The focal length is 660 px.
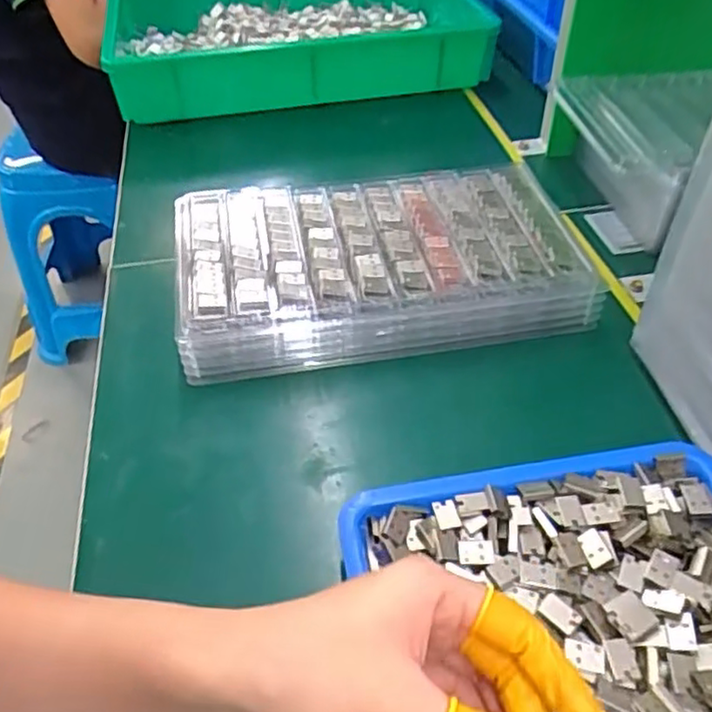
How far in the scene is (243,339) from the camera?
43.5 centimetres

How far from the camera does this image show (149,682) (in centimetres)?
23.5

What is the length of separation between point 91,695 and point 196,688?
0.046 m

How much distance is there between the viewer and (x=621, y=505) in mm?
352

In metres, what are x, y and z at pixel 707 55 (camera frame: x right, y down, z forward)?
(0.359, -0.308, 0.678)

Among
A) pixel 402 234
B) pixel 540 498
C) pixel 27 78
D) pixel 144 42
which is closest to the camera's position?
pixel 540 498

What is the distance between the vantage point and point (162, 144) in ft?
2.549

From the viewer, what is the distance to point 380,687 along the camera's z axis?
0.719 ft

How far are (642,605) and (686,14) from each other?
0.572 m

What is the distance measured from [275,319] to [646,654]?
283mm

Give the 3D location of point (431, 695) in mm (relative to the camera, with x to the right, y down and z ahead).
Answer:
(25, 114, 222)

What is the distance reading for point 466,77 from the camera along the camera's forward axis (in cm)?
82.2

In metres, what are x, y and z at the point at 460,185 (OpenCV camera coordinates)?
(0.088, -0.142, 0.555)

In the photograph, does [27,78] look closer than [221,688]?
No

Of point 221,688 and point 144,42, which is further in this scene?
point 144,42

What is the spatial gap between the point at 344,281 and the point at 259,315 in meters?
0.064

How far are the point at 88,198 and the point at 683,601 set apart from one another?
4.168 ft

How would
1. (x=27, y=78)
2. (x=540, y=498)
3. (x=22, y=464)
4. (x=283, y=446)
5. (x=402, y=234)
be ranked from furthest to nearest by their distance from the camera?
1. (x=22, y=464)
2. (x=27, y=78)
3. (x=402, y=234)
4. (x=283, y=446)
5. (x=540, y=498)

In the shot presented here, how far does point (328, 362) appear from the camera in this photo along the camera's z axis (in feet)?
1.529

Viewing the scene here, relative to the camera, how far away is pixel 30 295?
147.8cm

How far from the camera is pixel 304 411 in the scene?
1.449 feet

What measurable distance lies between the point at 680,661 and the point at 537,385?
8.24 inches

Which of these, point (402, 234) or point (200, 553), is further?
point (402, 234)
